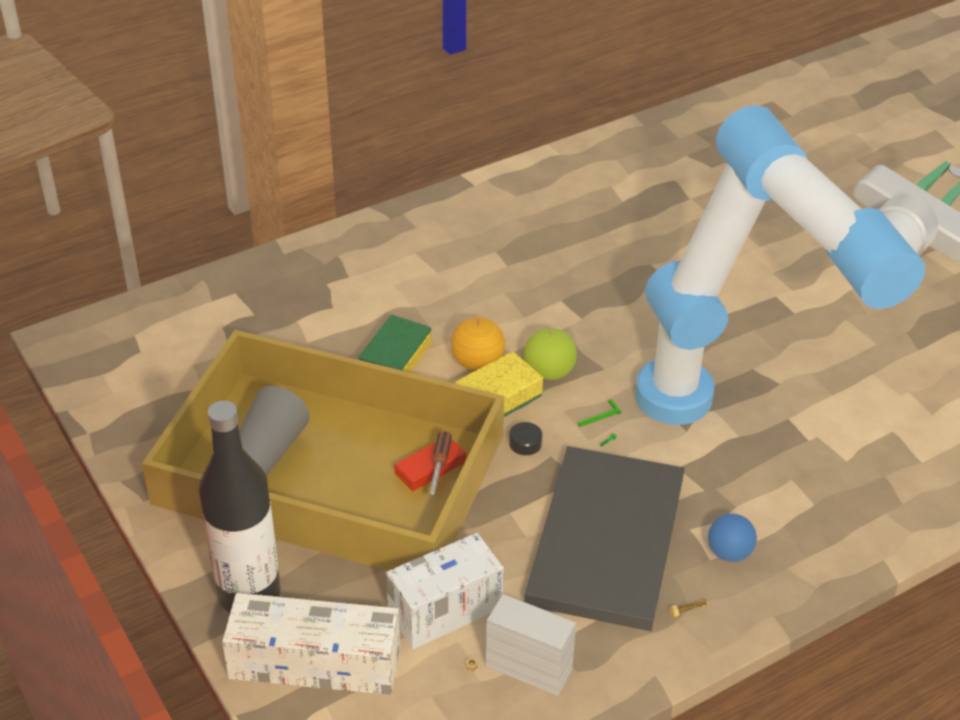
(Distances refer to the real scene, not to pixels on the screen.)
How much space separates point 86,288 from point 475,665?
1.853 m

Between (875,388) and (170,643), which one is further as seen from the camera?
(170,643)

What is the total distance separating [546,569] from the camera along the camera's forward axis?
5.970ft

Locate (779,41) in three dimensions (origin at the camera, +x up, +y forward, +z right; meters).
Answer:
(0.848, 4.078, 0.798)

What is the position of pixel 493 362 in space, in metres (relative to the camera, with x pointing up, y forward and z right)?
(-0.003, 2.063, 0.018)

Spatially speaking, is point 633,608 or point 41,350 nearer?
point 633,608

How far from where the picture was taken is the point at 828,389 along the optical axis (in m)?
2.083

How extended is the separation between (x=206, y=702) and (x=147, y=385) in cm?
70.4

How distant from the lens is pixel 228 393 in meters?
2.057

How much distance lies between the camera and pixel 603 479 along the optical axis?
6.322 feet

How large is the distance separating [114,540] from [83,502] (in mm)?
118

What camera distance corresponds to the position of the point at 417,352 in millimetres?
2097

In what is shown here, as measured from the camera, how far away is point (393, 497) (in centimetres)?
192.7

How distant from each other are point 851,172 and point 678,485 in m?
0.781

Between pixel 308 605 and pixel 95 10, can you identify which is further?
pixel 95 10

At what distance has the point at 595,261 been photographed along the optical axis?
2280 mm

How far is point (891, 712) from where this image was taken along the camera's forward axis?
8.318 ft
